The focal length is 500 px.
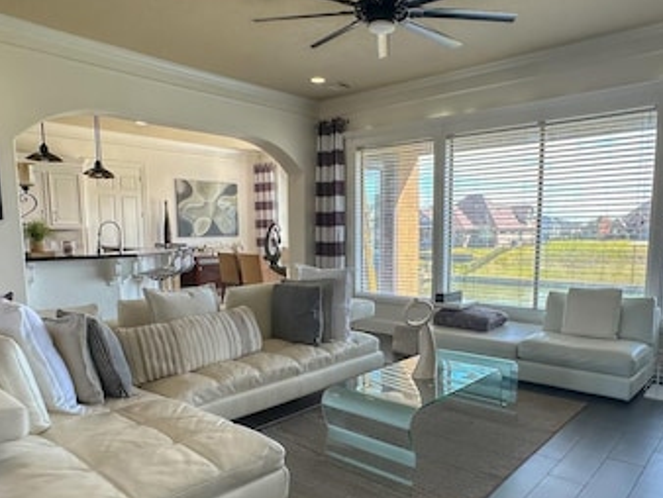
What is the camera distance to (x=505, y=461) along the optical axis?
2.71 meters

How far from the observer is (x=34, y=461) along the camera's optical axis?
6.18 ft

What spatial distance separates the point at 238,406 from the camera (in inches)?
120

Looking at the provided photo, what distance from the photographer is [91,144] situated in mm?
8619

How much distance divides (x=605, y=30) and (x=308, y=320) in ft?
11.2

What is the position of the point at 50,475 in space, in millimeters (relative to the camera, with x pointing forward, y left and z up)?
(1784, 993, -817)

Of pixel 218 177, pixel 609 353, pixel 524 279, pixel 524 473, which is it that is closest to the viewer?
pixel 524 473

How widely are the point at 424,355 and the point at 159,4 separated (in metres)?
3.07

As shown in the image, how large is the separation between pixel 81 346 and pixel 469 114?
14.0 ft

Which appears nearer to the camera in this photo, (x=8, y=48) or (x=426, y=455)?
(x=426, y=455)

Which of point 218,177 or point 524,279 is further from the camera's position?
point 218,177

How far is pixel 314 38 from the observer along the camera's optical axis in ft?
14.4

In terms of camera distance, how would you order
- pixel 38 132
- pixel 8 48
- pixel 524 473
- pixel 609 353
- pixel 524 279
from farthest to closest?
pixel 38 132, pixel 524 279, pixel 8 48, pixel 609 353, pixel 524 473

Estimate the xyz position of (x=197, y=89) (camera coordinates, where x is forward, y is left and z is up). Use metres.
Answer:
(5.44, 1.34, 1.59)

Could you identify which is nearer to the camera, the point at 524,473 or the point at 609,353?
the point at 524,473

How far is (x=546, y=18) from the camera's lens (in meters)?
3.97

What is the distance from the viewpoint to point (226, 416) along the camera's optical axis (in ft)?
9.91

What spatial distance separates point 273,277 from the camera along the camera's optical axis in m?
8.13

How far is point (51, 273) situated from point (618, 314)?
5.39 metres

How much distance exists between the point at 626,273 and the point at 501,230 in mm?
1280

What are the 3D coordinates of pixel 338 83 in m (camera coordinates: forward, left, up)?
(5.83, -0.11, 1.80)

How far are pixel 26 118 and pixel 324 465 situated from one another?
359cm

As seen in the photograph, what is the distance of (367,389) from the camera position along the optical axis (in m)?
3.01
